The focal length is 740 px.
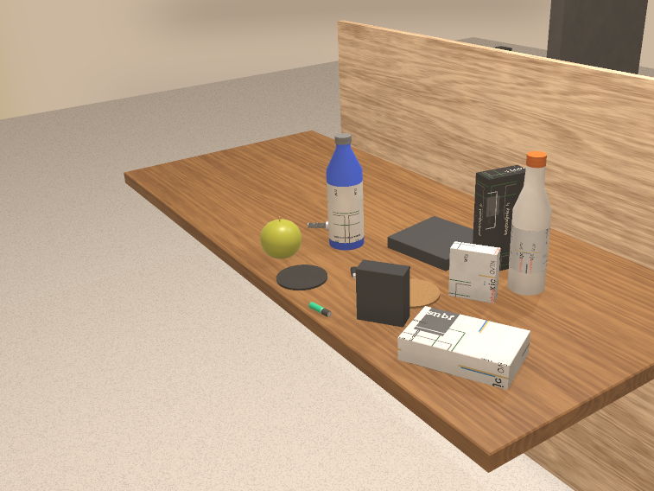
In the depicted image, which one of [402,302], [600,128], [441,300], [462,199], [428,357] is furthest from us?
[462,199]

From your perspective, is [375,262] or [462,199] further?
[462,199]

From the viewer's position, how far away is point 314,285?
1.260 meters

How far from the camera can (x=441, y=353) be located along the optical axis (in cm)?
101.3

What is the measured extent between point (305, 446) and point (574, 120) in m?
1.053

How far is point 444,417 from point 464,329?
0.515 feet

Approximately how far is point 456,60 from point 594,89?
0.384 m

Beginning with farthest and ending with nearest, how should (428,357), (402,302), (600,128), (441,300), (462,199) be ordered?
(462,199), (600,128), (441,300), (402,302), (428,357)

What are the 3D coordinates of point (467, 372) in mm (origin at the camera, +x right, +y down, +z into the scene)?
(191, 171, 1002)

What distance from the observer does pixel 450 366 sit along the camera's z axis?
3.323 feet

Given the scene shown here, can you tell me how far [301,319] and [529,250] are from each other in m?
0.380

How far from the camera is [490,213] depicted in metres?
1.230

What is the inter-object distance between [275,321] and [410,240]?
122.2 cm

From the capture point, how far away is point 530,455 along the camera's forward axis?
184.9 cm

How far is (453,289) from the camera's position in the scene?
1.207 meters

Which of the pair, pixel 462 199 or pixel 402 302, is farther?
pixel 462 199

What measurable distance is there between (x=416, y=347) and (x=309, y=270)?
1.110ft

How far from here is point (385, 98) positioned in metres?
1.959

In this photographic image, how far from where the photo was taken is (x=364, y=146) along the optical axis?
2106 millimetres

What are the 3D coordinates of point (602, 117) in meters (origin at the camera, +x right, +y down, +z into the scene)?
(0.523, -0.242, 1.402)

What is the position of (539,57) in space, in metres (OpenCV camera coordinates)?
(0.433, -0.383, 1.506)

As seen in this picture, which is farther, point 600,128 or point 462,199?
point 462,199

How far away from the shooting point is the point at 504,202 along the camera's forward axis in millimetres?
1233
